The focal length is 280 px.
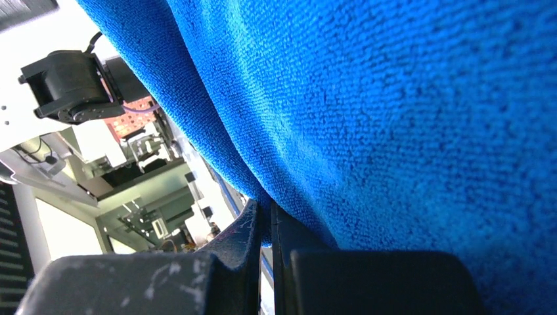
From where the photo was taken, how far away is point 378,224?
6.9 centimetres

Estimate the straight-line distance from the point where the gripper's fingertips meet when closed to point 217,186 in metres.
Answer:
0.291

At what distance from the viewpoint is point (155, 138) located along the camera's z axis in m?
3.275

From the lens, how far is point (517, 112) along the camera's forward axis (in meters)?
0.036

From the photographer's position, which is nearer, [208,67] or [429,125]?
[429,125]

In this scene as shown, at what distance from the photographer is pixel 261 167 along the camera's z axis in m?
0.114

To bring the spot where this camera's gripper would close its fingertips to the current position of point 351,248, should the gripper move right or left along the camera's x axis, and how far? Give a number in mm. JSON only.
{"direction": "right", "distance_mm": 25}

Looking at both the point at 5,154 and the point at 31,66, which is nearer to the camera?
the point at 31,66

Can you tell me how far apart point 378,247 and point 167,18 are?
0.118 meters

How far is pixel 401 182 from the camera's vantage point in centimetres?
5.6

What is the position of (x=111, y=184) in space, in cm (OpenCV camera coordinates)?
(-296.8, 44.8, 499.5)

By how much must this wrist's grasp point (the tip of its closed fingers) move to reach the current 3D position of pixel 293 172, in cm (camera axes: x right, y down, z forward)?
(0.9, -1.6, -4.9)

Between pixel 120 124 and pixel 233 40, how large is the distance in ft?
3.031

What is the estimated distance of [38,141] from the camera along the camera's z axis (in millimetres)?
763

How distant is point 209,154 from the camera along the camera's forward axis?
0.129m

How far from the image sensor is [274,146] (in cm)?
10.4

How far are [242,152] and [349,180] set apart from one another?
6.0cm

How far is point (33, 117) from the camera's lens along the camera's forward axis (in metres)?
0.343

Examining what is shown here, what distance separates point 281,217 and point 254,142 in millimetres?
31

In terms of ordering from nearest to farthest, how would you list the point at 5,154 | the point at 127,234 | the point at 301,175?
the point at 301,175 < the point at 5,154 < the point at 127,234

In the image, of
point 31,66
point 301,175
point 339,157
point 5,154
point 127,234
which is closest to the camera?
point 339,157

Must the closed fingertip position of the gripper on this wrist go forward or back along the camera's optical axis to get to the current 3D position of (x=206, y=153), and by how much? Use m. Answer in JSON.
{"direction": "back", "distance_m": 0.019}

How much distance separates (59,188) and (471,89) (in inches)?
39.63

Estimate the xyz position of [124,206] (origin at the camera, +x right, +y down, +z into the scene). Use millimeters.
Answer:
(-2767, 842, 5056)

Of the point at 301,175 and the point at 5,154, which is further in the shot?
the point at 5,154

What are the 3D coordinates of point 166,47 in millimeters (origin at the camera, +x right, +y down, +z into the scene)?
(-47, -47, 118)

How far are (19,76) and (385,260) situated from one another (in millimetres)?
462
